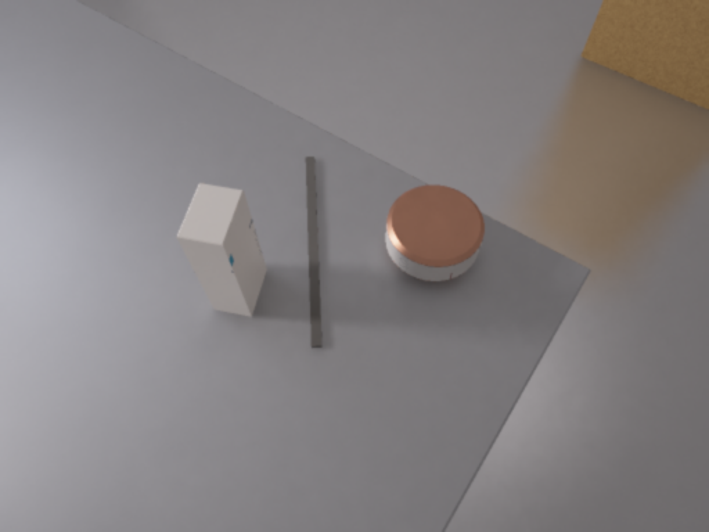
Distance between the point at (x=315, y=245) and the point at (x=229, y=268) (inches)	4.7
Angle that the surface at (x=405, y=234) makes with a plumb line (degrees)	89
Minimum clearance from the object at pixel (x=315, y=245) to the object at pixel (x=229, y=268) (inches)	1.5
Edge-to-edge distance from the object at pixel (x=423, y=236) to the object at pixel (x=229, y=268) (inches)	4.3
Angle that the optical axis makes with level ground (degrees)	61
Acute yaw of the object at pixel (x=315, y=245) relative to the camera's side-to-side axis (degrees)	86
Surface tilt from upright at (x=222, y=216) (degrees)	90
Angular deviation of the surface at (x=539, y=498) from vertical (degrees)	90
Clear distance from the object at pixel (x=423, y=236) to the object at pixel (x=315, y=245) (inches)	2.4
